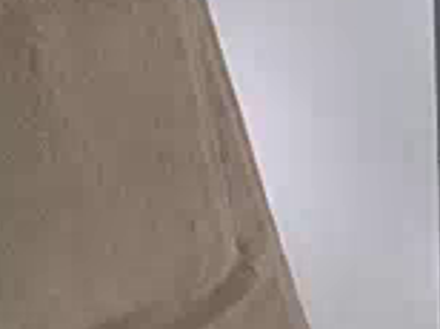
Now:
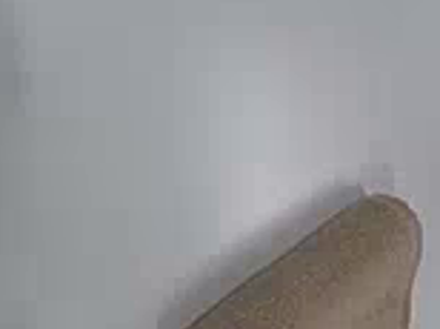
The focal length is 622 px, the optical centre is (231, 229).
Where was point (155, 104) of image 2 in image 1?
out of view
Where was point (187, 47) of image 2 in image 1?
out of view
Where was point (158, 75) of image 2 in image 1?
out of view
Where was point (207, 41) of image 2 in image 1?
out of view
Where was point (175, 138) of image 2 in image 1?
out of view
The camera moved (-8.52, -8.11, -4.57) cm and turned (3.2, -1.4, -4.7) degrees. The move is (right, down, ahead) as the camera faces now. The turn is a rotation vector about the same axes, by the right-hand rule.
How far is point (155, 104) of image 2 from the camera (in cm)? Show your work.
Same point in image 1: out of view, so can't triangulate
Depth by eye ~ 25.9 cm
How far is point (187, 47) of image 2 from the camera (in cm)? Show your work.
Same point in image 1: out of view, so can't triangulate
Depth by eye ~ 26.1 cm
